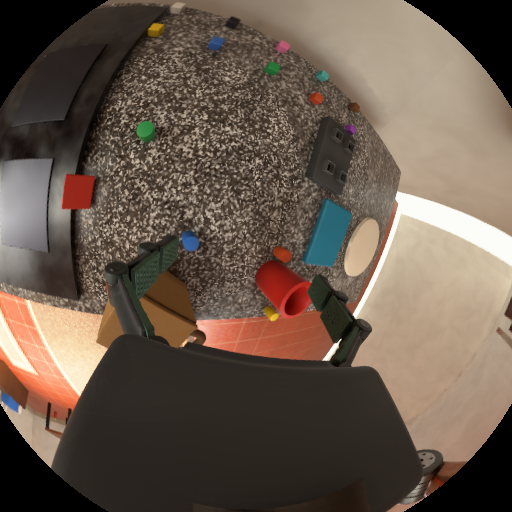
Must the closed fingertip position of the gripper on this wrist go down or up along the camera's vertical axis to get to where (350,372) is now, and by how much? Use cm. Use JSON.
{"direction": "down", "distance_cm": 2.9}

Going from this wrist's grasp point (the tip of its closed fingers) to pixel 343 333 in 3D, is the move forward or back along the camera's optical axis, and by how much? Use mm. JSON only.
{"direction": "back", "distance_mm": 58}

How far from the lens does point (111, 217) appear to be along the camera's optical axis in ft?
0.82

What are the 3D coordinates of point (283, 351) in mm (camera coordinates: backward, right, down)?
(-2606, 450, 1563)

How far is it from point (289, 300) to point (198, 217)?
0.29m

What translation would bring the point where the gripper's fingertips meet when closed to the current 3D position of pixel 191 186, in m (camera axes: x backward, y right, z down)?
(-0.135, -0.114, -0.142)

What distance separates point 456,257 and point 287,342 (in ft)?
11.92

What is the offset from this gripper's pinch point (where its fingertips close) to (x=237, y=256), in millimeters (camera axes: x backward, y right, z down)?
(-243, -35, -9)

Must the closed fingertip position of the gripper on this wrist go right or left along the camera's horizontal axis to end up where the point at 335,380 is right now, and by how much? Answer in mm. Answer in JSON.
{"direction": "right", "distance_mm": 33}

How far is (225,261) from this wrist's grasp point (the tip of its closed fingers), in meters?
0.24

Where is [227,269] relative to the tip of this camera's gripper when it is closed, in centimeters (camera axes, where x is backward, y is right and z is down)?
(-24.4, -5.8, 2.1)

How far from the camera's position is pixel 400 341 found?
2.60 meters

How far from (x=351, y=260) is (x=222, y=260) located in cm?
50.3

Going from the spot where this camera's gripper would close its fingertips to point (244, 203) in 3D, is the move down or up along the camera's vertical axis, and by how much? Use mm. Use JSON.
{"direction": "up", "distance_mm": 123}

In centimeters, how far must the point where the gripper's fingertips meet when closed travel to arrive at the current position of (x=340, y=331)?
10.1

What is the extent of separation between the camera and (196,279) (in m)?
0.39

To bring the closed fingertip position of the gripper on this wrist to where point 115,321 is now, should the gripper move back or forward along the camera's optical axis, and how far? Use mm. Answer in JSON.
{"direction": "forward", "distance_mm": 21}

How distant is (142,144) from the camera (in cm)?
22.8

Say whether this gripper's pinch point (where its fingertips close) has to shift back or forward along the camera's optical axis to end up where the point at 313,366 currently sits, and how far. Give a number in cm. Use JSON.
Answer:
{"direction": "back", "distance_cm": 11.9}

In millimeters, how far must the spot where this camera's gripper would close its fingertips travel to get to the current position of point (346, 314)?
99
